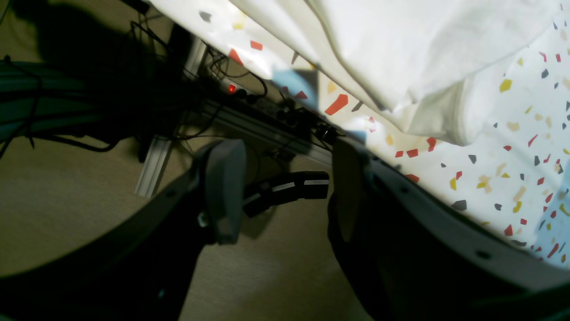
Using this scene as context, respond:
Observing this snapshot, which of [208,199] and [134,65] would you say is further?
[134,65]

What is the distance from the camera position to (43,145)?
105.6cm

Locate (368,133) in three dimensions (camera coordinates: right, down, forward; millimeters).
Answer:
(70, -23, 208)

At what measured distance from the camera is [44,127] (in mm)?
297

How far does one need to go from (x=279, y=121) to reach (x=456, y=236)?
1014 millimetres

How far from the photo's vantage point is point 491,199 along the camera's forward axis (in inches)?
9.11

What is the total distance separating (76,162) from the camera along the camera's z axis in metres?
1.086

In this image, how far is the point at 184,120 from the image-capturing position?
1002 millimetres

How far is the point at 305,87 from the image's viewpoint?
0.196 meters

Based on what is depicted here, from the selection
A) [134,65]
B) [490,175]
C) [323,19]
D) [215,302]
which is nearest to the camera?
[323,19]

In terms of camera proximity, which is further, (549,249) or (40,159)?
(40,159)

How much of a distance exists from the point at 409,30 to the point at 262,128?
2.974ft

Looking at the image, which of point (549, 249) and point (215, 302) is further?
point (215, 302)

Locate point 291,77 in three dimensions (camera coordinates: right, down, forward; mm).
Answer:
(4, -66, 193)

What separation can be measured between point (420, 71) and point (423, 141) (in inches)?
2.68

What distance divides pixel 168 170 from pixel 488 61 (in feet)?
3.669

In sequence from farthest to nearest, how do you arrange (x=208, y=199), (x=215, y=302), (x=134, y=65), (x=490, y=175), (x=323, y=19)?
(x=215, y=302) → (x=134, y=65) → (x=490, y=175) → (x=323, y=19) → (x=208, y=199)

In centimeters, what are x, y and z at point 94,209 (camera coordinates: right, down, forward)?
(-89.7, 22.6, 113.5)

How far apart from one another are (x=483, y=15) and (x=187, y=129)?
1010 mm

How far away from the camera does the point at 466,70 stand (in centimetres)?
16.5

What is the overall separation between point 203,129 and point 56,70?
0.722 metres

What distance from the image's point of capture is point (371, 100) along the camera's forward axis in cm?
19.5

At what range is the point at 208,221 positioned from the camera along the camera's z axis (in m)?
0.088
